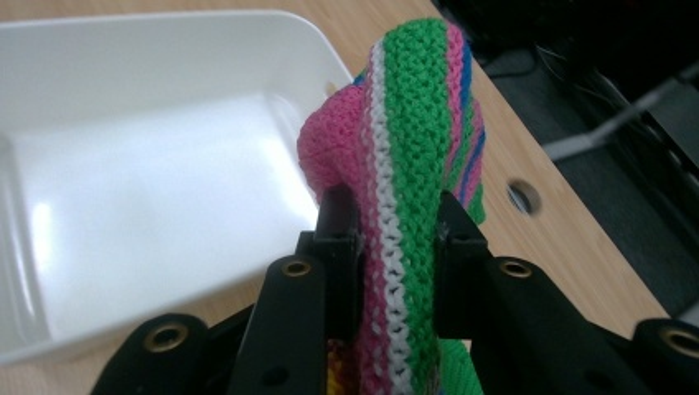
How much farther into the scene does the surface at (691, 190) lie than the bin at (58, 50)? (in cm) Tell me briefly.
My estimate is 125.5 cm.
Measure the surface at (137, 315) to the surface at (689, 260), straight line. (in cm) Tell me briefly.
199.0 cm
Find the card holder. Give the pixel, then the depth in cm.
This photo doesn't show any card holder.
